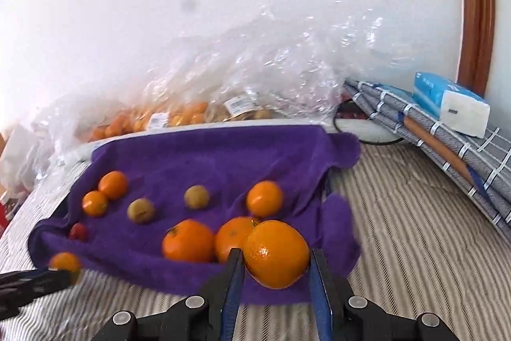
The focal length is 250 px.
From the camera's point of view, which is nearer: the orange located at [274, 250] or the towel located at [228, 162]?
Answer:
The orange is closer.
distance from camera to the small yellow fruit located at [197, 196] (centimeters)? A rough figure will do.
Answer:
It's roughly 24 centimeters from the lens.
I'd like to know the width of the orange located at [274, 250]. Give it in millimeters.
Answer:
Around 32 millimeters across.
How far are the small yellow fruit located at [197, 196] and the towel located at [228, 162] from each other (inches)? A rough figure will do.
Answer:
Close to 3 inches.
